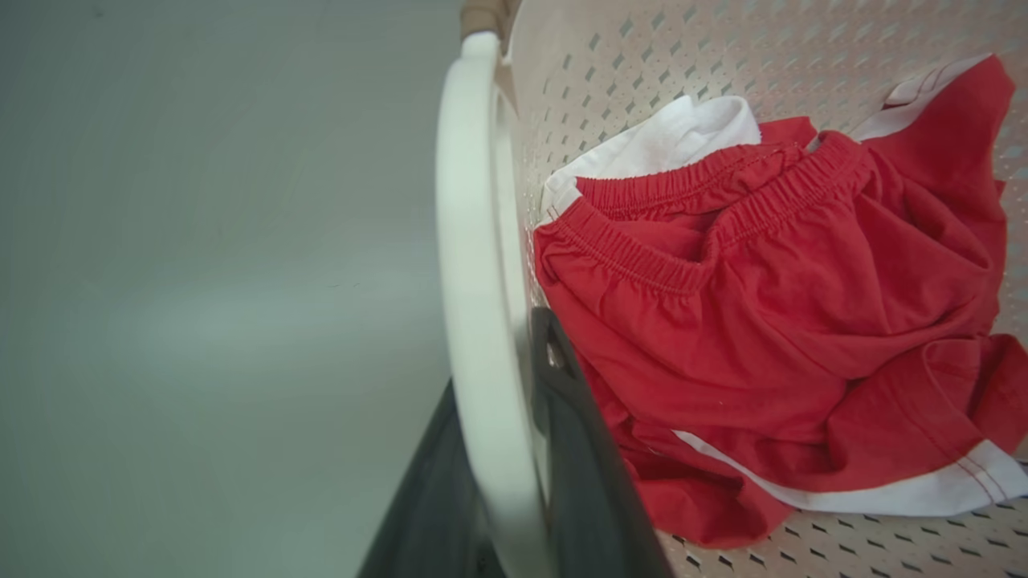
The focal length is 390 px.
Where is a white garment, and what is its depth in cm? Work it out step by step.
Position in the image: (674, 136)
Opposite edges: (545, 185), (749, 108)
Size in the image = √((749 - 545)² + (185 - 108)²) = 218 px
Real size ≈ 9.9 cm
Depth = focal length × real size / size in the image = 390 × 9.9 / 218 = 17.7 cm
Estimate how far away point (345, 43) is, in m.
0.331
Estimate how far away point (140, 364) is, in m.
0.307
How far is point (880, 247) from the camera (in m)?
0.162
